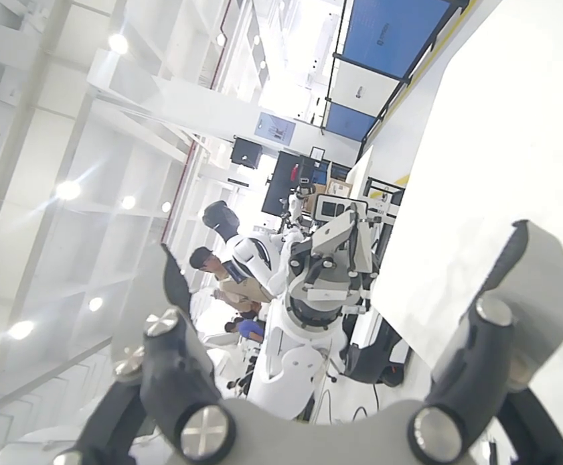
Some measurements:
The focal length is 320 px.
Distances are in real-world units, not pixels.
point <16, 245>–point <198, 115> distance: 3025 millimeters.
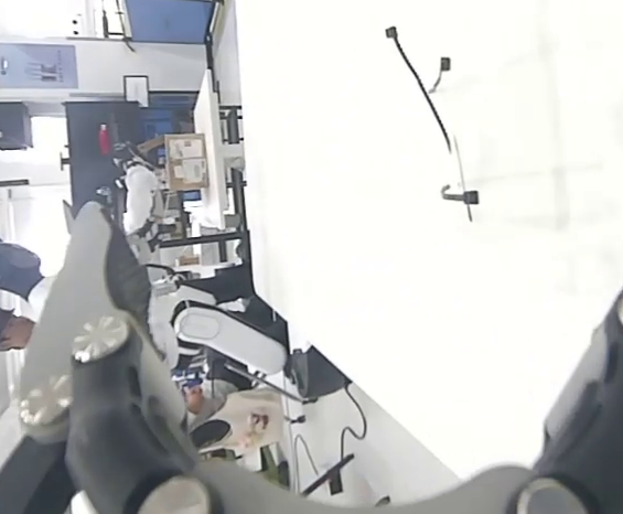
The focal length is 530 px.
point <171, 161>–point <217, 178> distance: 325 millimeters.
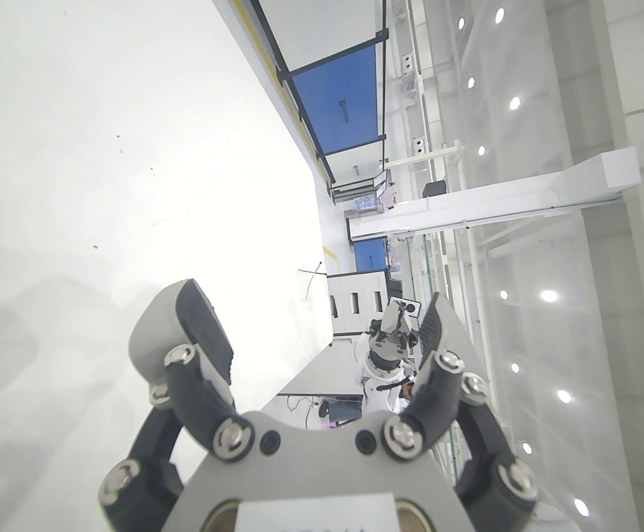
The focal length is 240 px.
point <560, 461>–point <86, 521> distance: 5059 millimeters.
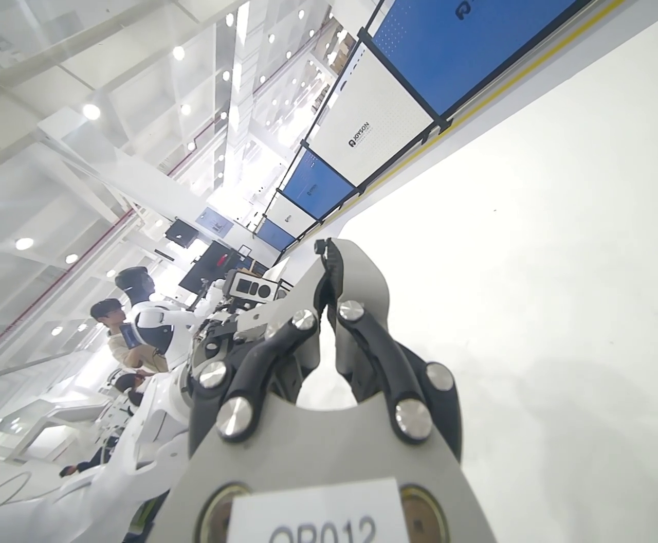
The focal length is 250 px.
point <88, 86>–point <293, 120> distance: 4406 millimeters.
